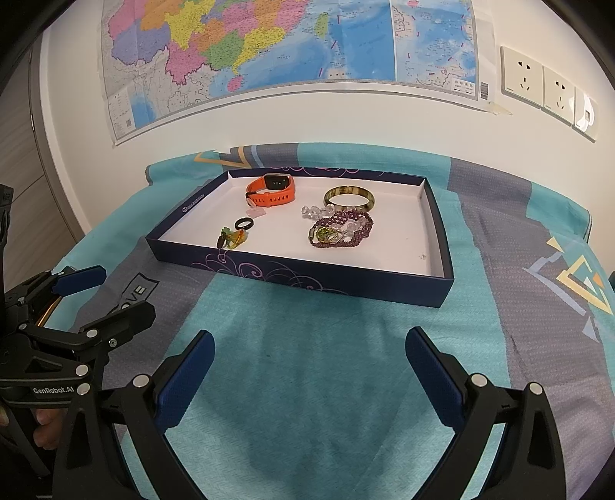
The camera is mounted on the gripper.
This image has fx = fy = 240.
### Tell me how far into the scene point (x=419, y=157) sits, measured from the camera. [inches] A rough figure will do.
around 12 inches

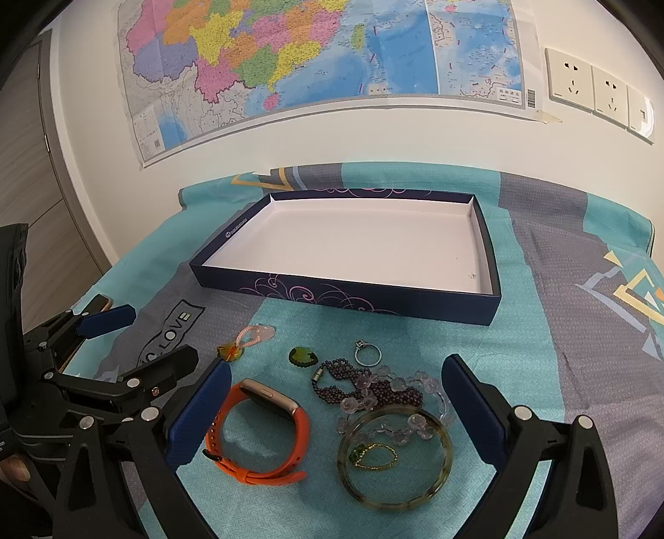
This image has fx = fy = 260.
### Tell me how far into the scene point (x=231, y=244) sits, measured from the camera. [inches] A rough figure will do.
around 12 inches

